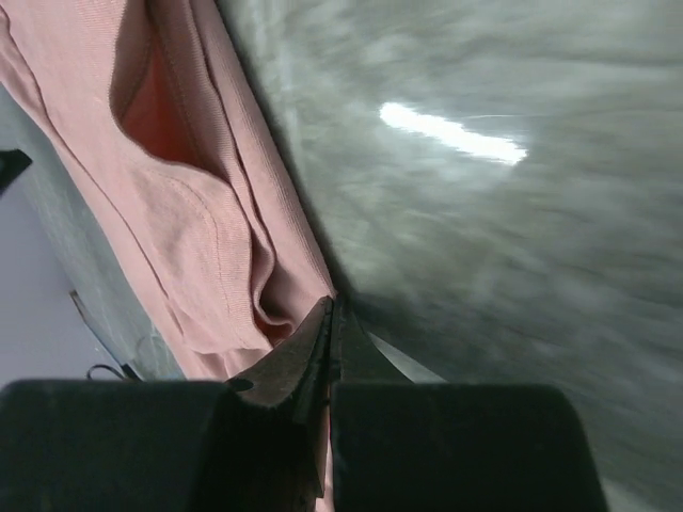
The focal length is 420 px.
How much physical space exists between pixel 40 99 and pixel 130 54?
17.9 cm

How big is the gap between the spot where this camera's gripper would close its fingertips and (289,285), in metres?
0.02

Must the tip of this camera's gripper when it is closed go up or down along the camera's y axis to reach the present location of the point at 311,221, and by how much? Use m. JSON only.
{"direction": "up", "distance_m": 0.029}

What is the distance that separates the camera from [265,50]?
118 millimetres

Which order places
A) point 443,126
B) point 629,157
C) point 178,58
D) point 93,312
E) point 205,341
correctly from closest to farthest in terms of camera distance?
point 629,157 → point 443,126 → point 178,58 → point 205,341 → point 93,312

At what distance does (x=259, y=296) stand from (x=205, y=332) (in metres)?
0.08

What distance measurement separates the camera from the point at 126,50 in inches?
5.80

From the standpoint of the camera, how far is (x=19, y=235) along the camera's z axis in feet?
2.12

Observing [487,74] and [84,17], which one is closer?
[487,74]

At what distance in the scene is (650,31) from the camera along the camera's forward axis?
2.39 inches

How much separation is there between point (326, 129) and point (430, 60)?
38 millimetres

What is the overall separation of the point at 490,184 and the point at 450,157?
0.42 inches

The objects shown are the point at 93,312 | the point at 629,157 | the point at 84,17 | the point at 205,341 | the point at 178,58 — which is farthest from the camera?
the point at 93,312

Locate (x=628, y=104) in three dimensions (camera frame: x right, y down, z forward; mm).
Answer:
(45, -24, 66)

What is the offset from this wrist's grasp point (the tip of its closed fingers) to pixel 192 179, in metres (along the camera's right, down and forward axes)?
(-0.055, -0.047, 0.011)

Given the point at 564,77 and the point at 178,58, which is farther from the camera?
the point at 178,58

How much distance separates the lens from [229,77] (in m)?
0.13

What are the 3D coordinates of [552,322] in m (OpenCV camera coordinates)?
(0.046, 0.016, 0.095)

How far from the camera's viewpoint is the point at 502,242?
9.4 centimetres

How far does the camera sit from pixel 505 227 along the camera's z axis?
0.302ft

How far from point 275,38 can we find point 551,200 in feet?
0.27

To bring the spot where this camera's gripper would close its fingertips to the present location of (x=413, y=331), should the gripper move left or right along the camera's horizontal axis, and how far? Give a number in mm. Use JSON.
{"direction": "right", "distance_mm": 25}

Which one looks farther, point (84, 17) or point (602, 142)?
point (84, 17)

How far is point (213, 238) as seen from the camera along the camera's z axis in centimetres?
17.2

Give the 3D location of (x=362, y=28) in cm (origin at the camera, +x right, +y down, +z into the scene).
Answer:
(0.3, -5.0, 9.3)

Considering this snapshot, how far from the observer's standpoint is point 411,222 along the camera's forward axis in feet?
0.36
